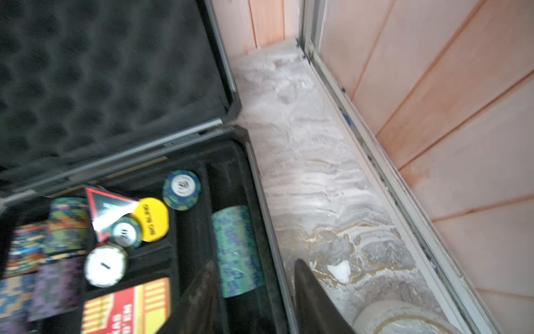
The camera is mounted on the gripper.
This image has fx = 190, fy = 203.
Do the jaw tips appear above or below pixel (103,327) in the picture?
above
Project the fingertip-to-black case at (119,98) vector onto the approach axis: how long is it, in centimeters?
17.1
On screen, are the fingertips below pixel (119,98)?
yes
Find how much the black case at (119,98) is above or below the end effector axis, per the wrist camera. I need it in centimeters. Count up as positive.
+5.4
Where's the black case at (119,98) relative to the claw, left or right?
left
